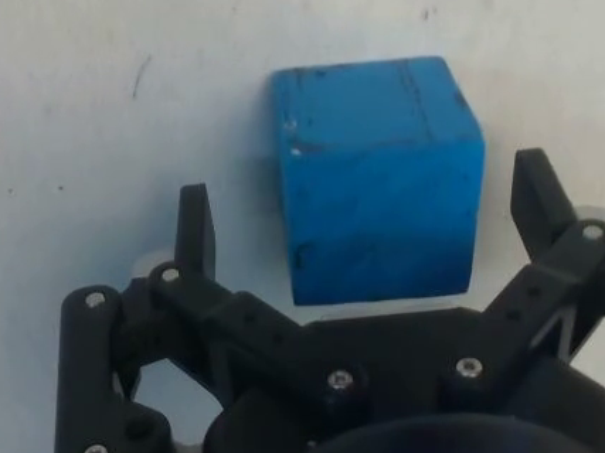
- Width of the blue cube please. Report lengths in mm. A rough figure will do. Reply in plain English.
- Best guess: 49 mm.
- Estimate depth: the blue cube. Report lengths in mm. A rough figure will do. Reply in plain English.
- 208 mm or so.
